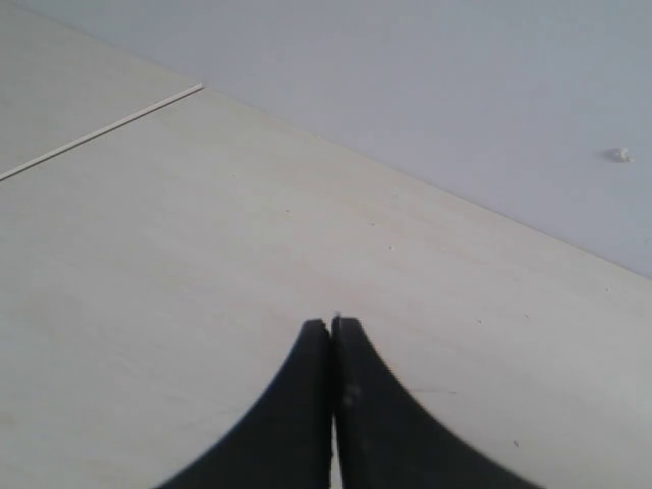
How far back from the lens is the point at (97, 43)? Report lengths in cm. ~69.5 centimetres
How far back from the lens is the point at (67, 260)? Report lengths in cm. ~36.7 centimetres
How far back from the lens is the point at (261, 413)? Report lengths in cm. ~7.7 centimetres
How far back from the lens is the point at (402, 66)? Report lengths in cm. ~57.8 centimetres
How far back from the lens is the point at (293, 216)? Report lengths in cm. ~50.1 centimetres
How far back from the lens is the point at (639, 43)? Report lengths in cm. ~49.3 centimetres
